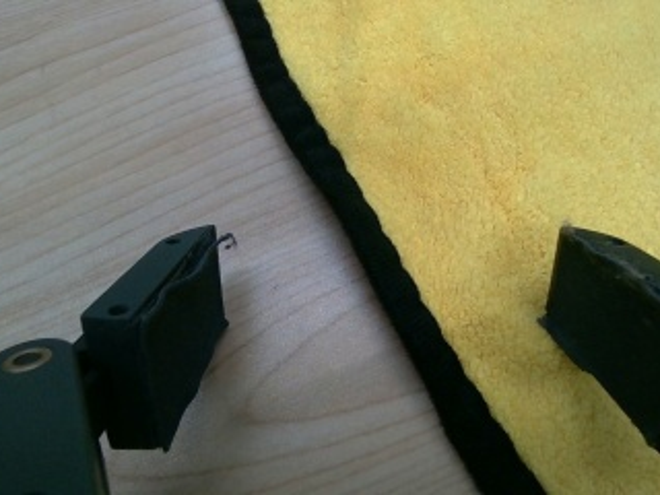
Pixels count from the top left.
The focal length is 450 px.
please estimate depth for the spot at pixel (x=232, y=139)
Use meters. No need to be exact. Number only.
0.12

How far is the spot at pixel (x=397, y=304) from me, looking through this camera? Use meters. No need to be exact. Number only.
0.10

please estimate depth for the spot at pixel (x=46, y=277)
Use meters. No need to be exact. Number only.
0.11

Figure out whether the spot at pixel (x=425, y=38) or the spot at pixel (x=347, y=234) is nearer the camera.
spot at pixel (x=347, y=234)

